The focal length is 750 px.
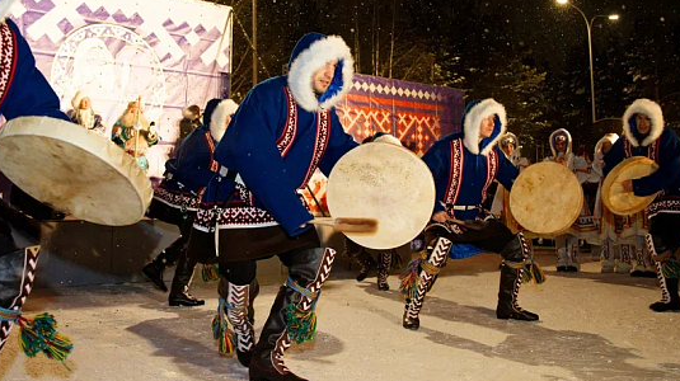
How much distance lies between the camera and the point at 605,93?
53.6 m

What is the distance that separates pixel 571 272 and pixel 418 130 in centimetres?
430

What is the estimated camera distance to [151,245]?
7.85 metres

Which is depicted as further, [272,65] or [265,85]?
[272,65]

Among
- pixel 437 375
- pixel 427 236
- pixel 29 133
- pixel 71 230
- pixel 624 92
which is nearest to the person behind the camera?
pixel 29 133

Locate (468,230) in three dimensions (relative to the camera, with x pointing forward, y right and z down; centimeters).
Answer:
(566, 95, 29)

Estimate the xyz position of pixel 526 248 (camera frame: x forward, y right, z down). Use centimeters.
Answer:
(601, 147, 45)

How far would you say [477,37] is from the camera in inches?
1562

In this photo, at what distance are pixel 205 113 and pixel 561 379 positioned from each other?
143 inches

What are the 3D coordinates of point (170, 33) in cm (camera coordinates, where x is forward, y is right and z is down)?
(993, -230, -214)

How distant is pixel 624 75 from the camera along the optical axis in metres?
53.0

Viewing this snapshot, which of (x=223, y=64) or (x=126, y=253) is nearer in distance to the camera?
(x=126, y=253)

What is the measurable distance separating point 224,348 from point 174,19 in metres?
6.78

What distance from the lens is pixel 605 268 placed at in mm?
10191

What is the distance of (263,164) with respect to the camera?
11.1 feet

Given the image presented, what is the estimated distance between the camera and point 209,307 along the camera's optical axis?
633 centimetres

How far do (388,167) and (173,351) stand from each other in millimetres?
1812

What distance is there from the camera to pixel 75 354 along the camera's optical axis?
14.1 feet

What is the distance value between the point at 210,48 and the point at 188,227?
15.4 ft

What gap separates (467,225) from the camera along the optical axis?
5.64 m

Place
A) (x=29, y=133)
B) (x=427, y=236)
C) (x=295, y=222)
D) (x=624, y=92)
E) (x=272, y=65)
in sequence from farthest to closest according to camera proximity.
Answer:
(x=624, y=92), (x=272, y=65), (x=427, y=236), (x=295, y=222), (x=29, y=133)

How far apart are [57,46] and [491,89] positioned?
28.6m
